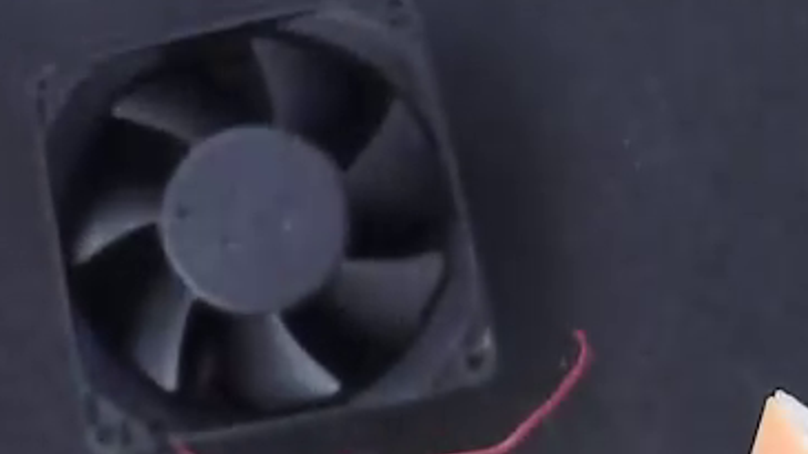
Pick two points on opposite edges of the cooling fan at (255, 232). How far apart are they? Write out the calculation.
True size ~ 9.2 cm
Edges: (62, 274), (458, 188)
Apparent size = sqrt((458 - 62)**2 + (274 - 188)**2) = 405 px
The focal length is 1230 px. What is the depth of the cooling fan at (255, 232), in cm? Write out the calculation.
Depth = focal length * true size / apparent size = 1230 * 9.2 / 405 = 27.9 cm
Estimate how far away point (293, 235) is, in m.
0.264
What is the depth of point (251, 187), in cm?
26.7
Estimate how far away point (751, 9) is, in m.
0.302
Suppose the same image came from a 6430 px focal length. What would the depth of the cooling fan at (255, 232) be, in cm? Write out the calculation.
Depth = focal length * true size / apparent size = 6430 * 9.2 / 405 = 146.1 cm
